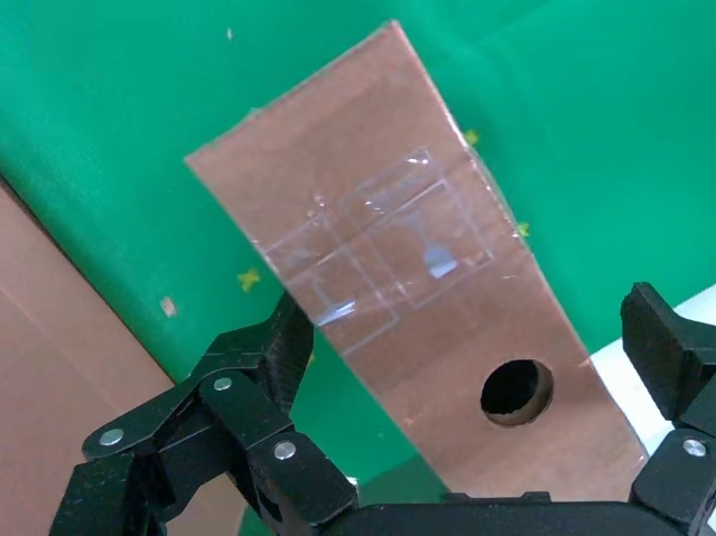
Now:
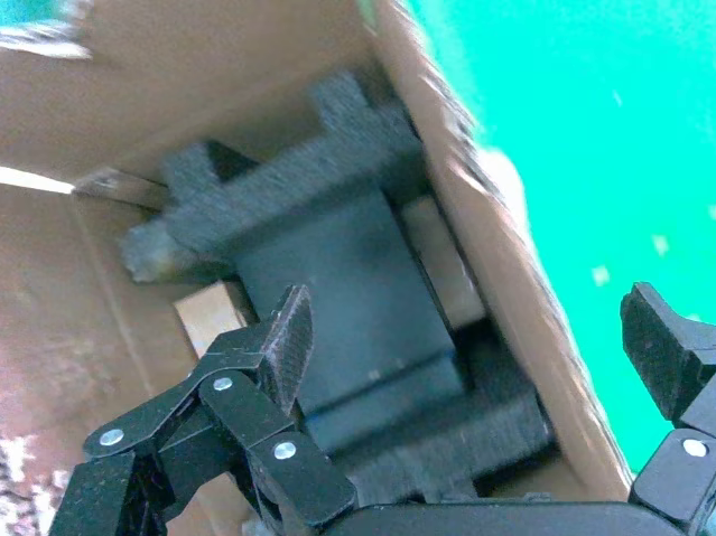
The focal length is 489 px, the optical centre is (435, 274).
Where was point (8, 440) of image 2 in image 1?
out of view
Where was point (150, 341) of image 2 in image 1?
out of view
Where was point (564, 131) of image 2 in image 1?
[153, 95]
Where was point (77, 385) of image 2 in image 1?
out of view
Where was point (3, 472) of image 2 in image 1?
out of view
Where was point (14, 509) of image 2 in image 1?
out of view
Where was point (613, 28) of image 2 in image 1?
out of view
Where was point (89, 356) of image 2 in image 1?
out of view
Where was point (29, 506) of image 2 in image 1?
out of view
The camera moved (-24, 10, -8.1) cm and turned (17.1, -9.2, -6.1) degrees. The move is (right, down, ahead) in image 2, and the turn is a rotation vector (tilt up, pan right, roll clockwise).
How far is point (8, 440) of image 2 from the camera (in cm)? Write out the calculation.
Same point in image 1: out of view, so can't triangulate
Depth: about 27.2 cm
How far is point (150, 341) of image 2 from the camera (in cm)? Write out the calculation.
Same point in image 1: out of view, so can't triangulate
Depth: about 40.2 cm
